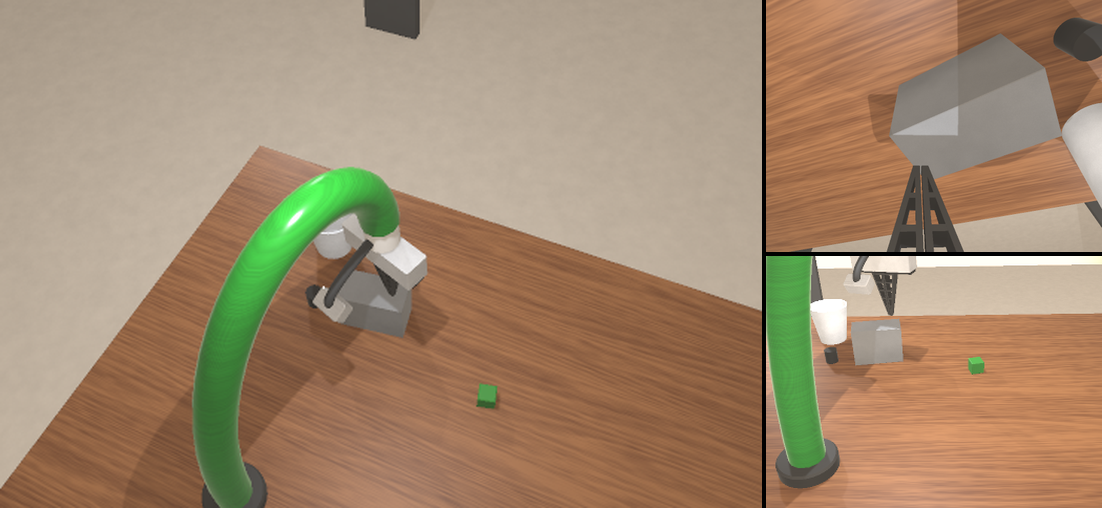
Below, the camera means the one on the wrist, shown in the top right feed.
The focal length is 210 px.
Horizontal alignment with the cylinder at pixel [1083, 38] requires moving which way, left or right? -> right
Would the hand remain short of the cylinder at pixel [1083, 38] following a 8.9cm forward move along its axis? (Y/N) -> N
